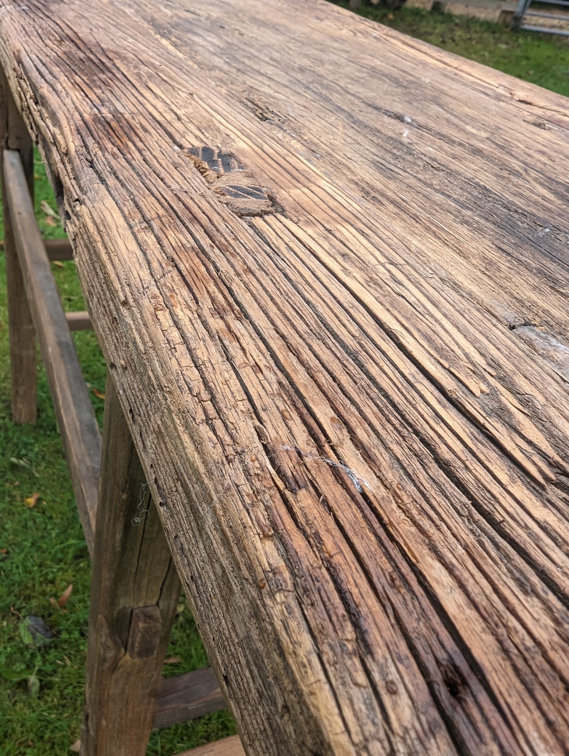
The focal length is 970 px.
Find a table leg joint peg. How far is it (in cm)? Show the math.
Location: (144, 632)
Edge pixels: (139, 658), (150, 604)
Size in pixels = sqrt((150 - 139)**2 + (658 - 604)**2) = 55 px
Real size ~ 4.5 cm
Depth = focal length * real size / size in pixels = 970 * 4.5 / 55 = 79.4 cm
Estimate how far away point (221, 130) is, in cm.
72.3
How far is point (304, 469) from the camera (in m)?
0.510
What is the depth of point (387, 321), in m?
0.578
